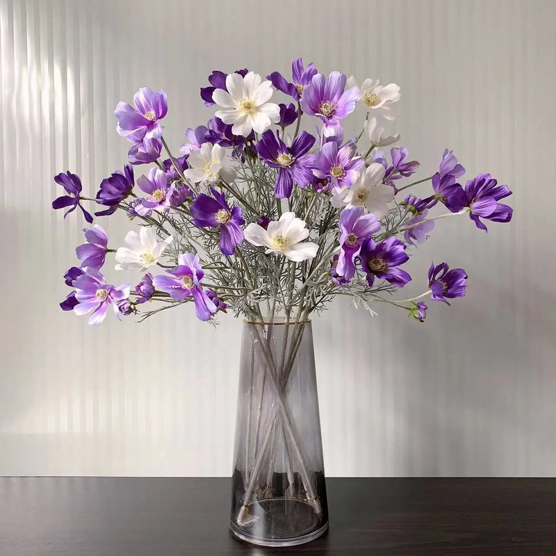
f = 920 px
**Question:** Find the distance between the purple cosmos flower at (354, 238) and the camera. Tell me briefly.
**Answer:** Estimated at 99.4 cm.

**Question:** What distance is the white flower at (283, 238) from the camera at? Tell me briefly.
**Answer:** Looks like 100.2 cm.

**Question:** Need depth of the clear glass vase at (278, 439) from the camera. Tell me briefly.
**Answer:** Close to 111.7 cm.

